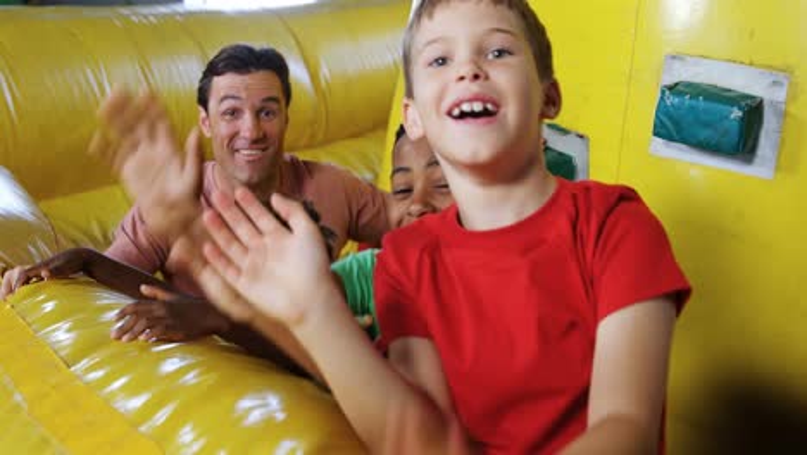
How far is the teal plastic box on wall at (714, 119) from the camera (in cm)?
120.0
